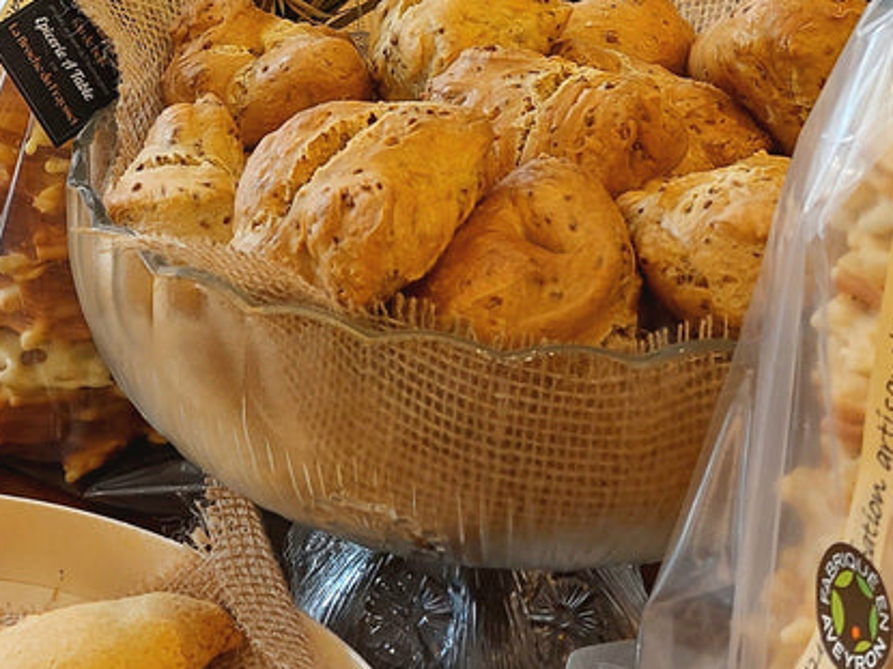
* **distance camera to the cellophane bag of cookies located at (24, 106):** 1.38 m
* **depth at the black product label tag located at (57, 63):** 1.35 m
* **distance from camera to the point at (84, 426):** 1.39 m
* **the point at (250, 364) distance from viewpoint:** 1.09 m
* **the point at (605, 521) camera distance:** 1.09 m
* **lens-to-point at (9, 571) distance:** 1.22 m
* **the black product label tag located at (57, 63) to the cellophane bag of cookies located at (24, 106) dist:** 0.04 m
